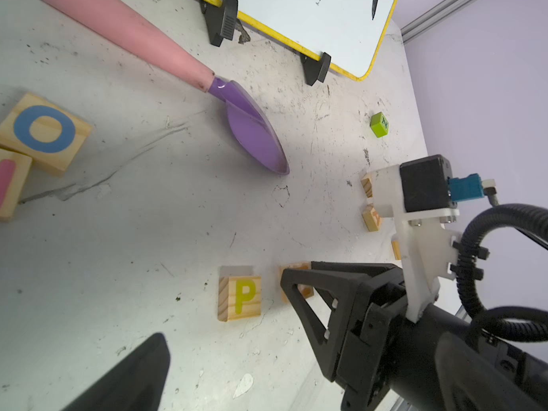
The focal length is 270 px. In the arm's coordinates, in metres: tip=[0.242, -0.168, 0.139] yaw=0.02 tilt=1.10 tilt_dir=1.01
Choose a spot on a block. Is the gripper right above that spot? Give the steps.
Block: pixel (41, 132)
Where the gripper would land: (165, 331)
Offset right in the picture ≈ -0.086 m
Offset up in the picture ≈ 0.093 m
Picture right, in the arm's axes = (cos(yaw), sin(yaw)) = (cos(0.02), sin(0.02)) = (1.000, 0.020)
Picture up, in the arm's axes = (-sin(yaw), cos(yaw)) = (-0.020, 1.000)
Move = offset right · picture right + offset up · picture up = -0.086 · (1.000, 0.020) + 0.093 · (-0.020, 1.000) = (-0.088, 0.091) m
Goal = tip + move = (0.242, -0.168) + (-0.088, 0.091) = (0.154, -0.077) m
Length of the move = √((-0.088)² + 0.091²) = 0.127 m
Lined up (within 0.02 m)? 0.127 ≥ 0.02, so no
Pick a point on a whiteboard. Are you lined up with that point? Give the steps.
Whiteboard: pixel (300, 1)
Where the gripper would land: (165, 331)
Offset right in the picture ≈ 0.059 m
Offset up in the picture ≈ 0.297 m
Picture right, in the arm's axes = (cos(yaw), sin(yaw)) = (cos(0.02), sin(0.02)) = (1.000, 0.020)
Picture up, in the arm's axes = (-sin(yaw), cos(yaw)) = (-0.020, 1.000)
Move = offset right · picture right + offset up · picture up = 0.059 · (1.000, 0.020) + 0.297 · (-0.020, 1.000) = (0.053, 0.298) m
Goal = tip + move = (0.242, -0.168) + (0.053, 0.298) = (0.295, 0.130) m
Length of the move = √(0.053² + 0.298²) = 0.303 m
Lined up (within 0.02 m)? 0.303 ≥ 0.02, so no
